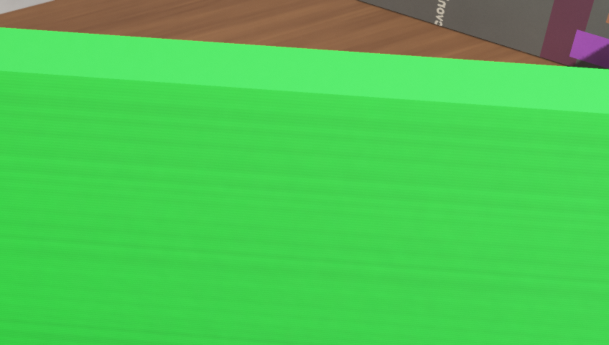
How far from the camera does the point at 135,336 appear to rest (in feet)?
0.566

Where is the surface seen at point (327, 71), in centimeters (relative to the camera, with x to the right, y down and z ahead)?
(0.3, -1.4, 13.2)

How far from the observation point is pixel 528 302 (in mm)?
158

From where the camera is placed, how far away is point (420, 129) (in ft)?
0.434

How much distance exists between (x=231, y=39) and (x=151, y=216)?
0.192 meters

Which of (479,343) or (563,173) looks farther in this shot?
(479,343)

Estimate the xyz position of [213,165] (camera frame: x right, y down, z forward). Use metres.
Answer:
(-0.013, -0.001, 0.140)

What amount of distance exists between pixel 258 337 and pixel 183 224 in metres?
0.031

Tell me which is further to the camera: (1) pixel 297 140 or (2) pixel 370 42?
(2) pixel 370 42

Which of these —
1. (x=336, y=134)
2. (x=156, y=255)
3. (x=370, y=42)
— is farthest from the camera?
(x=370, y=42)

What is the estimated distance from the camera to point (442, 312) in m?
0.161

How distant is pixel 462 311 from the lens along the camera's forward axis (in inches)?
6.32

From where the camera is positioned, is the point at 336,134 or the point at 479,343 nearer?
the point at 336,134

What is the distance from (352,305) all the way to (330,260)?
0.012 metres

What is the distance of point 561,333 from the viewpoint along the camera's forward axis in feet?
0.534

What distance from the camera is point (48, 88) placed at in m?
0.132

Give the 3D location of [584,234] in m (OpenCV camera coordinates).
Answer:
(0.043, 0.009, 0.145)

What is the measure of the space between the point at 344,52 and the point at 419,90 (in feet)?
0.042

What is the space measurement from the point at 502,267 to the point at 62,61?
7.5 centimetres

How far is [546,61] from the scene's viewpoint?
33.0cm

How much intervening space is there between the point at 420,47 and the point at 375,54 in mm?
202

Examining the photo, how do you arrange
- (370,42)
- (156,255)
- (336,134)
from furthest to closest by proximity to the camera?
(370,42) > (156,255) > (336,134)

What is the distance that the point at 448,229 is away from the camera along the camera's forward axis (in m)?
0.146
